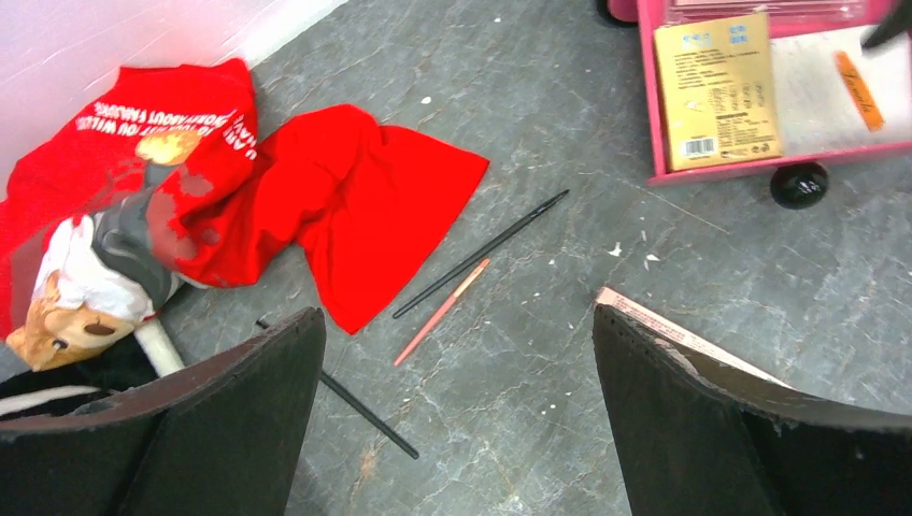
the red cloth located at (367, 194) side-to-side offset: left by 3 in
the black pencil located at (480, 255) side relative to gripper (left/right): right
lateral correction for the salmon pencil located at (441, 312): left
